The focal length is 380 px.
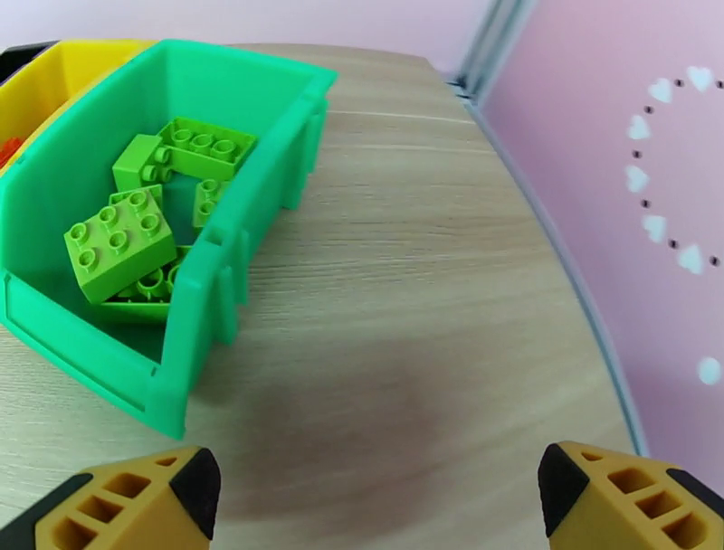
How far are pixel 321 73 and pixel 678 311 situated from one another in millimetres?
312

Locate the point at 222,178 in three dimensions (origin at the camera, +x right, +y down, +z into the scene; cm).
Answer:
(-8.6, -6.0, 20.0)

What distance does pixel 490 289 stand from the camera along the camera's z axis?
228mm

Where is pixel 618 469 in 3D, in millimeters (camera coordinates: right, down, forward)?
(58, 44, 66)

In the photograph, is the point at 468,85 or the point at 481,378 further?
the point at 468,85

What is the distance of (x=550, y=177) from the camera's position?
0.357 metres

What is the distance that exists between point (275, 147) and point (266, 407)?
0.357ft

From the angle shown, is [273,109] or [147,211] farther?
[273,109]

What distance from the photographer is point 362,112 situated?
0.297 metres

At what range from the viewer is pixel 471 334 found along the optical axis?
0.207 metres

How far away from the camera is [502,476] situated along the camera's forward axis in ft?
0.541

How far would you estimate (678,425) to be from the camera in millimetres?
220

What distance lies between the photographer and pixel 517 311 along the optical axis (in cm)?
22.4

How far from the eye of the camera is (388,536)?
0.453 feet

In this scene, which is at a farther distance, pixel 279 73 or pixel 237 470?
pixel 279 73

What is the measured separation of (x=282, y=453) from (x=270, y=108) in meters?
0.178

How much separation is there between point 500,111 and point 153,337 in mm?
434
